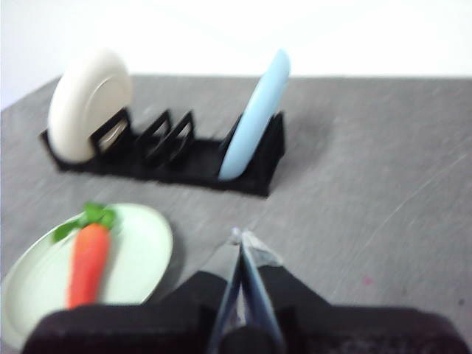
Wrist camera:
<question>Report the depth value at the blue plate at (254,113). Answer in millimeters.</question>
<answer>384</answer>
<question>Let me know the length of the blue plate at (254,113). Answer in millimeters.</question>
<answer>184</answer>
